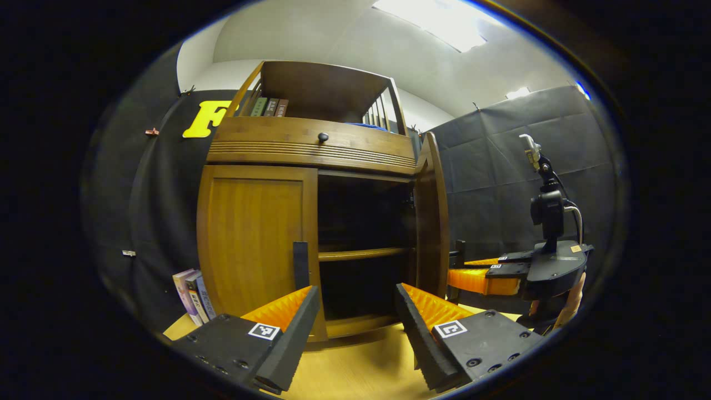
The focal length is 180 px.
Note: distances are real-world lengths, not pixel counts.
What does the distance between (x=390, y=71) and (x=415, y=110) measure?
63.7 cm

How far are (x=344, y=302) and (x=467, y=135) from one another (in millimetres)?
1370

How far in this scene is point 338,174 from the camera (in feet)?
1.415

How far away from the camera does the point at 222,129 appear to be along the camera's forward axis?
1.097ft

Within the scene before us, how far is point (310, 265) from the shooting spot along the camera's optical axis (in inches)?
14.19

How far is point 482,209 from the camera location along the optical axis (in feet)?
2.966

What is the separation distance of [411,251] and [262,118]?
0.596m

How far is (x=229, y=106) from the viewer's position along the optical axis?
14.37 inches

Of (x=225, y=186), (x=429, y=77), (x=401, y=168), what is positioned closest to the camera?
(x=225, y=186)

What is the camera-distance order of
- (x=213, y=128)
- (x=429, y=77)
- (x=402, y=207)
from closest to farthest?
(x=402, y=207)
(x=213, y=128)
(x=429, y=77)

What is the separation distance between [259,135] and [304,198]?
21.7cm

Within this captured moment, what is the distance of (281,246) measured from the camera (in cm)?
35.4

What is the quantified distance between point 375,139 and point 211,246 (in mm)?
522

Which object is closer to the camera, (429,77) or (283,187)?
(283,187)

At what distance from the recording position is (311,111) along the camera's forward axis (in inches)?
33.56

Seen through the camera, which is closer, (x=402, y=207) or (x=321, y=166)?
(x=321, y=166)

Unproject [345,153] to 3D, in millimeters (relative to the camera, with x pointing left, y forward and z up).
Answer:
(16, 432, 138)

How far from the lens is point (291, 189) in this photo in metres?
0.378

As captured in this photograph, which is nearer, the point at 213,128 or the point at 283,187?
the point at 283,187

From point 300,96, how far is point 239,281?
925 millimetres

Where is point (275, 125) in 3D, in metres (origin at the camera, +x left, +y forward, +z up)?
(0.196, 0.387, 0.223)

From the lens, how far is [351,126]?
45.7 cm

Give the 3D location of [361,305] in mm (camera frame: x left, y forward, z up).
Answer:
(-37, 575, -449)
